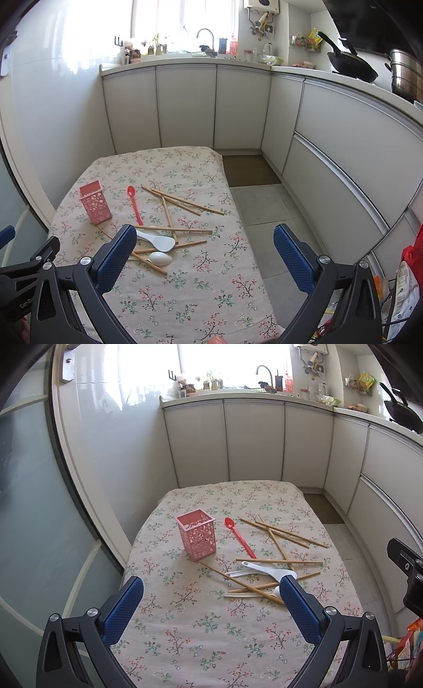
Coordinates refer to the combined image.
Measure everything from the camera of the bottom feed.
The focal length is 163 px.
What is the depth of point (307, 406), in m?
0.720
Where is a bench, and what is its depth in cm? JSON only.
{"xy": [185, 648], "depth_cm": 25.5}
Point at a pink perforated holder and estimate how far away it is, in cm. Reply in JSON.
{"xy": [196, 536], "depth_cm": 38.0}
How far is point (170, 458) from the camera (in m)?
1.067
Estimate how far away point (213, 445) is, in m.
1.016
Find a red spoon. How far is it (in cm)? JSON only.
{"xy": [240, 536], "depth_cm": 46.9}
